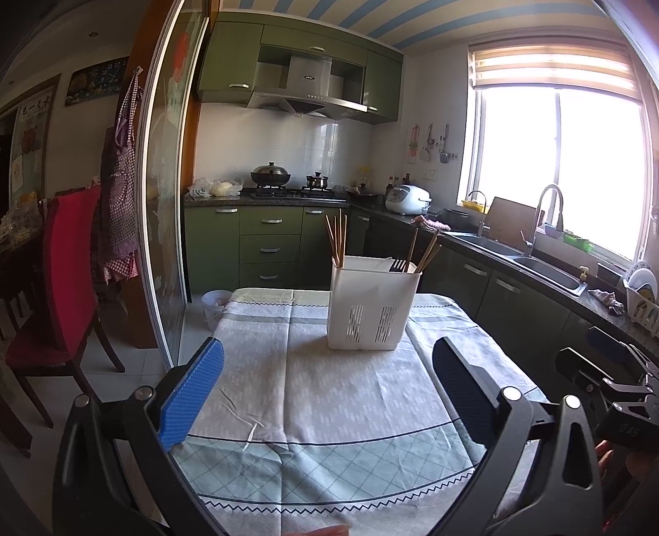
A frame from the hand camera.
Along the camera's viewing axis, the spot at pixel (294, 147) is 213 centimeters out.
Taking depth into account, the spot at pixel (325, 110) and the spot at pixel (213, 116) are 98 centimeters apart.
From the spot at pixel (517, 239) to the spot at pixel (294, 147) it is 195 centimeters.
The spot at pixel (167, 92) appears at a camera distance of 74 centimeters.
The spot at pixel (354, 104) sits 172 centimeters from the camera.
Subtracting the depth of the spot at pixel (230, 210) from that of the spot at pixel (325, 110) gives 28 centimeters.
Checking the spot at pixel (213, 116) against the spot at pixel (517, 239), the farther from the camera turns out to be the spot at pixel (213, 116).
